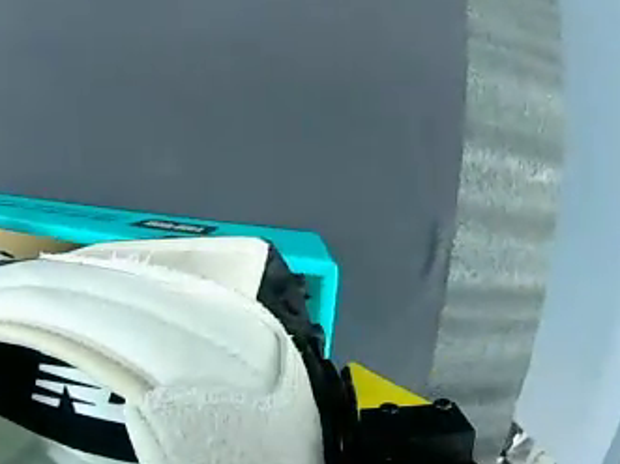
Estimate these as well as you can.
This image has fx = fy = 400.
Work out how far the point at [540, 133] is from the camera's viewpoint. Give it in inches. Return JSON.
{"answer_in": 13.7}
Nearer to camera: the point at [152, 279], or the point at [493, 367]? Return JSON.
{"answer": "point at [152, 279]"}
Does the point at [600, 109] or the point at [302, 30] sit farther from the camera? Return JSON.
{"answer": "point at [600, 109]"}
